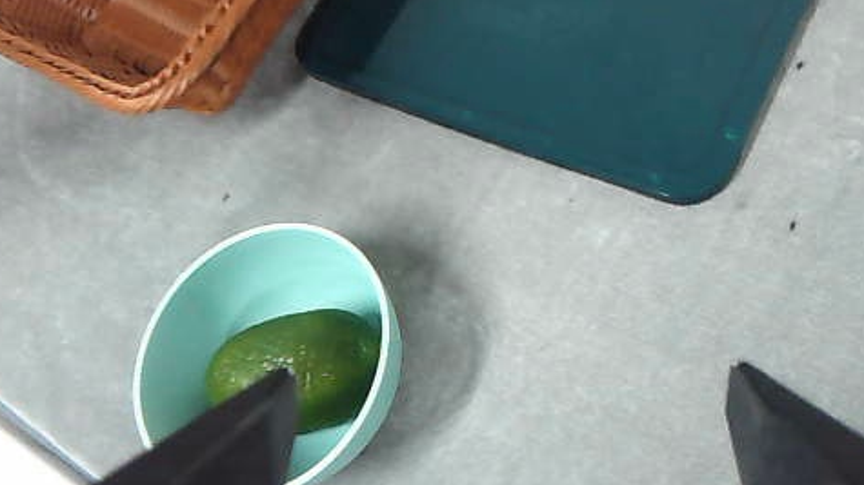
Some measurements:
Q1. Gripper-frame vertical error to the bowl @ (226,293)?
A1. down: 114 mm

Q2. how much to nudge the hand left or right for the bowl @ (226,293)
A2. left: 137 mm

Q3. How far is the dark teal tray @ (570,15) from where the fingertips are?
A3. approximately 347 mm

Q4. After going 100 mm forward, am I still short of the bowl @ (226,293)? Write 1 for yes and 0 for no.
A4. 1

